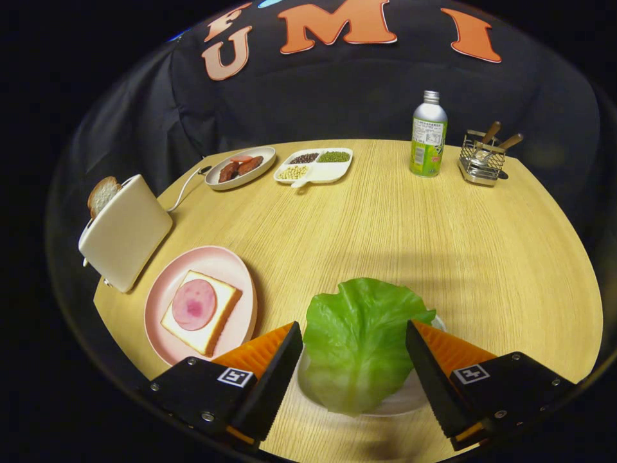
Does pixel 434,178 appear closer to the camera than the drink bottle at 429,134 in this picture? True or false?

false

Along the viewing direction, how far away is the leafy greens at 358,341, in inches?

4.9 in

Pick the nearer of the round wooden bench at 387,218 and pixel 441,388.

pixel 441,388

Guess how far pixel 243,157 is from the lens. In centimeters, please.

55.2 cm

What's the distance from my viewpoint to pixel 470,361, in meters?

0.058 m

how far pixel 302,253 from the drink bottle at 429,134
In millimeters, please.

290 mm

